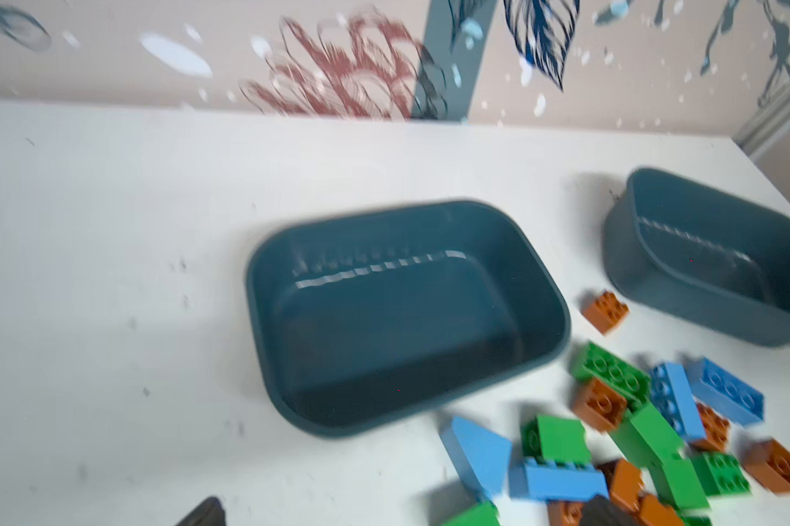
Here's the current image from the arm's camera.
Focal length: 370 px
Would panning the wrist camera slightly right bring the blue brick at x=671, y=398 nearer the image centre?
Yes
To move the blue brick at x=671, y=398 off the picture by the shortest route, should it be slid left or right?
Right
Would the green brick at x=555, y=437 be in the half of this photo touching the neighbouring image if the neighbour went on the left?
No
